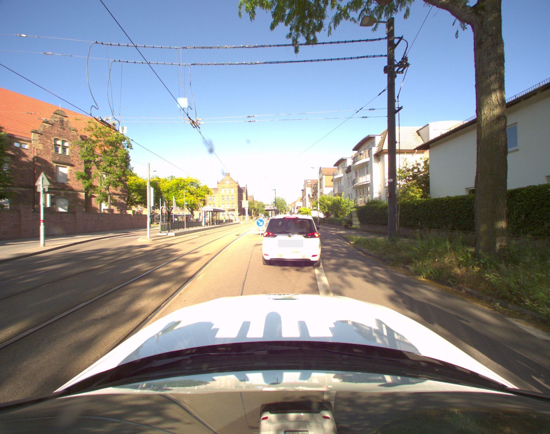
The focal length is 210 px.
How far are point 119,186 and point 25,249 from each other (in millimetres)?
32627

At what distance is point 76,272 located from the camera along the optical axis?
6243 mm

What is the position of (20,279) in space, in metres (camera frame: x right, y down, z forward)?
(-7.05, 1.71, 5.62)

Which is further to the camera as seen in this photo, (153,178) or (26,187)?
(153,178)

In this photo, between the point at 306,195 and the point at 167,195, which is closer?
the point at 167,195

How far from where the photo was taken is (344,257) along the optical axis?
7.84 m

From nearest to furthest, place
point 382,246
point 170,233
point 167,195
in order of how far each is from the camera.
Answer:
point 382,246 < point 170,233 < point 167,195

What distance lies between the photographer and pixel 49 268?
22.5 feet

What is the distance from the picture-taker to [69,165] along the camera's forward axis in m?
31.3

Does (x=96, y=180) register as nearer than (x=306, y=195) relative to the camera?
Yes

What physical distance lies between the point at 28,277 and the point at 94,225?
834 inches

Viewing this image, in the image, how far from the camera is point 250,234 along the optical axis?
1850 cm

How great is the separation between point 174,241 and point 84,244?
17.9 ft

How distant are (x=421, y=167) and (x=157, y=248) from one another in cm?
2308

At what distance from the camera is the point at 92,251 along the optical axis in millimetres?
10041

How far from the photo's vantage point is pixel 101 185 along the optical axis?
3029cm

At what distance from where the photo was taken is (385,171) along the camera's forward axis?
23440 mm

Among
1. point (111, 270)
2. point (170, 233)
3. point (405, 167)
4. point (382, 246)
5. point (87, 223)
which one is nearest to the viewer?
point (111, 270)

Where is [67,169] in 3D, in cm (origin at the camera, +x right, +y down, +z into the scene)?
(-3207, -701, 3118)

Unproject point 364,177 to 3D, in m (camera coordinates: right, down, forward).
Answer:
(10.94, -4.89, 26.24)

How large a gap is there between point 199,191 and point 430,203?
5506 centimetres

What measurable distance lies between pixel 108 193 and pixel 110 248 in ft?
90.0

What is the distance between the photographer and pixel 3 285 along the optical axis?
510 centimetres
